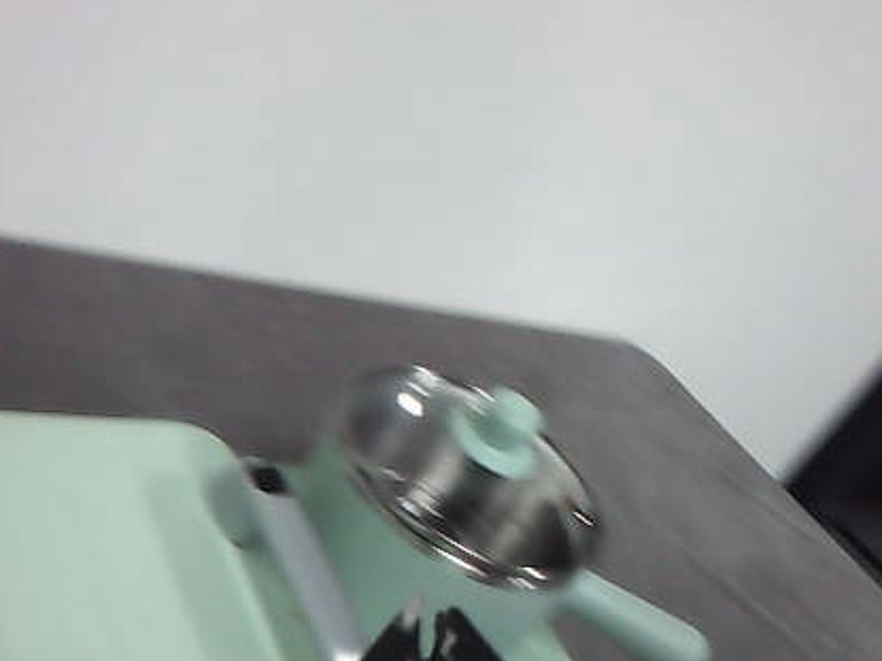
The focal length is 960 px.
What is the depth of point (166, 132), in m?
0.747
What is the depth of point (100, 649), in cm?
37.3
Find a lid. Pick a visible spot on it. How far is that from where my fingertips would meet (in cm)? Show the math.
Where the fingertips would meet: at (436, 642), depth ≈ 12.3 cm
Lid: at (458, 462), depth ≈ 48.8 cm
Ahead = object depth − fingertip depth = 48.8 − 12.3 = 36.5 cm
Right of the fingertips ≈ 1.4 cm
Down from the fingertips ≈ -0.4 cm
Distance = √(ahead² + right² + down²) = √(36.5² + 1.4² + (-0.4)²) = 36.5 cm
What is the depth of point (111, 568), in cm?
40.7
